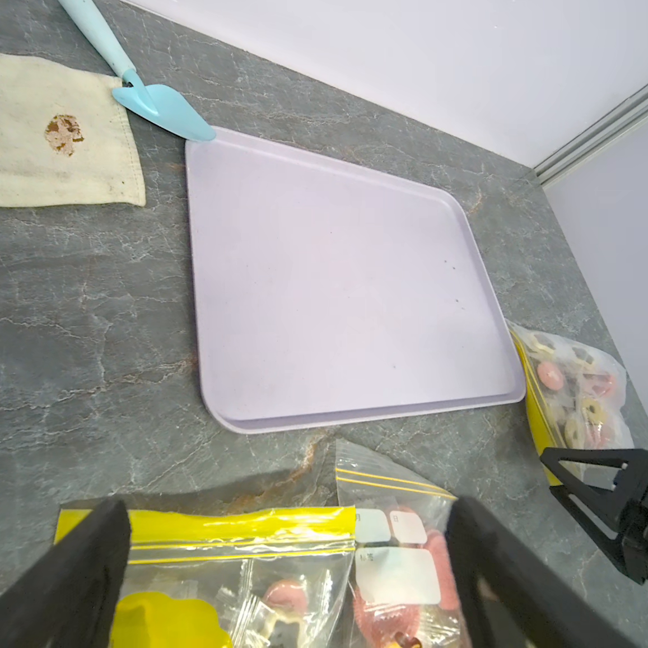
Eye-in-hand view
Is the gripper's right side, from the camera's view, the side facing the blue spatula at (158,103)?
no
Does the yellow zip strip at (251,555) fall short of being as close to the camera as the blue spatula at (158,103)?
no
